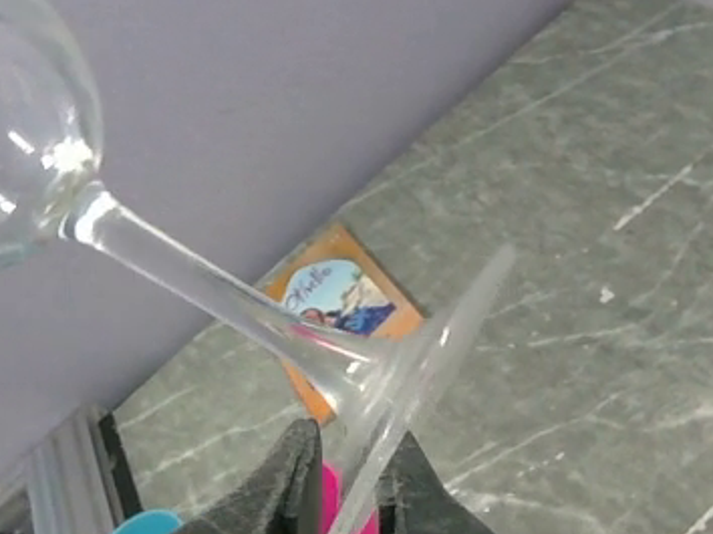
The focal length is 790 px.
farther of point (184,351) and point (556,142): point (184,351)
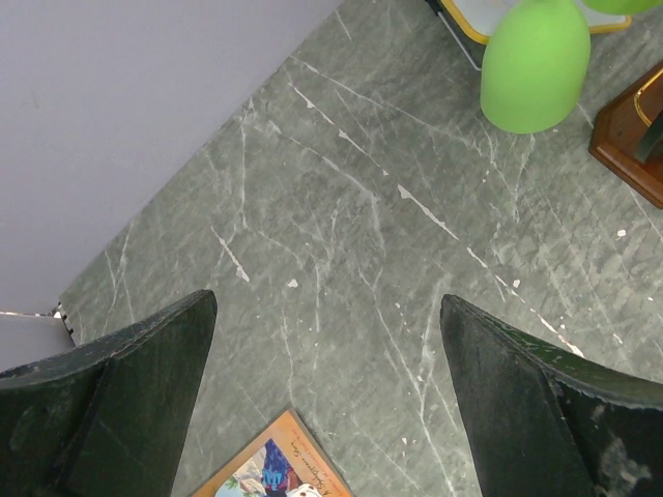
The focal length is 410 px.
farther of point (71,141) and point (514,293): point (71,141)
